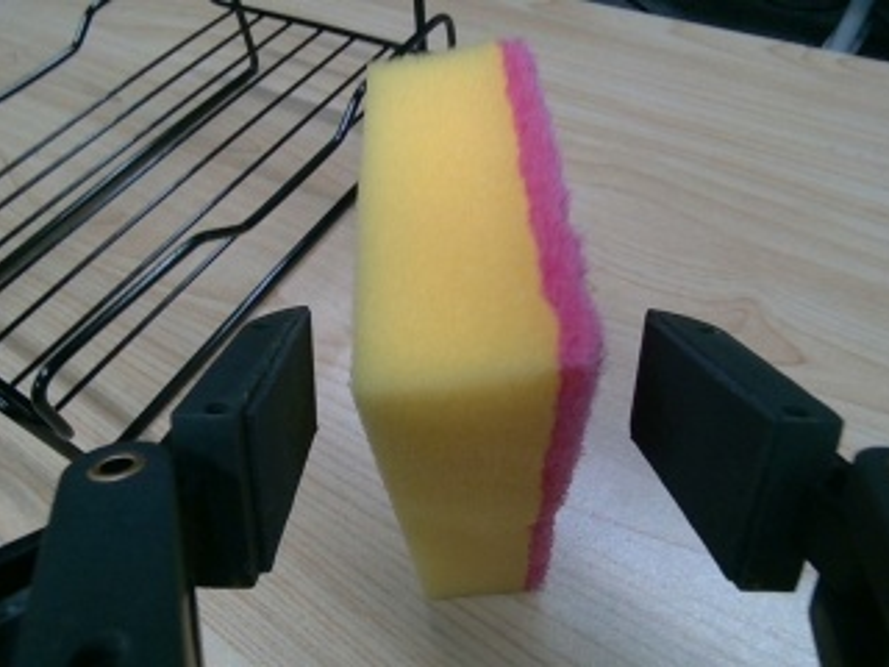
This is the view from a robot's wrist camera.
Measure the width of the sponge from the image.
I'd say 1.2 inches.
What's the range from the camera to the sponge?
The sponge sits about 2.9 inches away.
